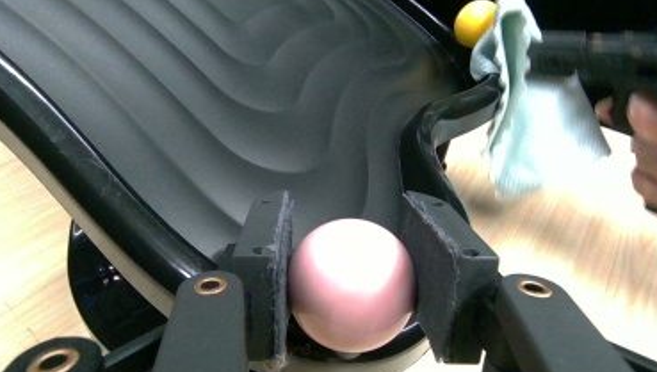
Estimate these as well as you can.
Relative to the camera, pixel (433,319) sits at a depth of 79 millimetres.
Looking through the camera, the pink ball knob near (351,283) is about 79 millimetres away.
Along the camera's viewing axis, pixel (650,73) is 218 millimetres out.
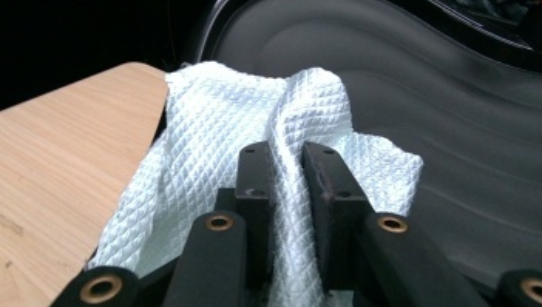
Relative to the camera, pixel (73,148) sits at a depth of 349 millimetres.
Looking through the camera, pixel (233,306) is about 50 millimetres away.
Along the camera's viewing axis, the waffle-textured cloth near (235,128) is 124 millimetres out.
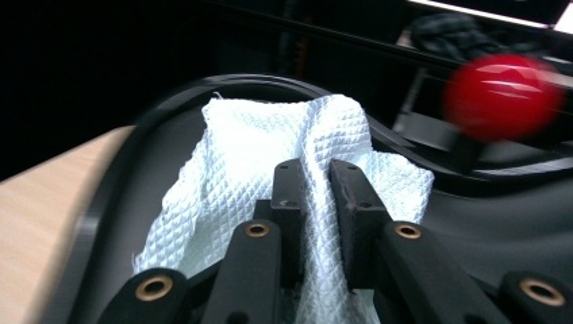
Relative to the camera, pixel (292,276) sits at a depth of 77 millimetres.
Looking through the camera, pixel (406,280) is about 56 millimetres away.
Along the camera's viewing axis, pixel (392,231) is 67 millimetres out.
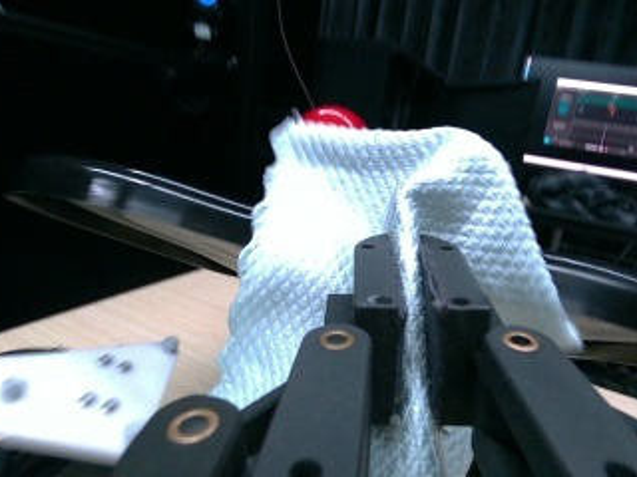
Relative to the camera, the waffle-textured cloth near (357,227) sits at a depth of 112 millimetres.
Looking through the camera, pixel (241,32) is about 1354 millimetres away.
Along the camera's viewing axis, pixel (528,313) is 100 millimetres out.
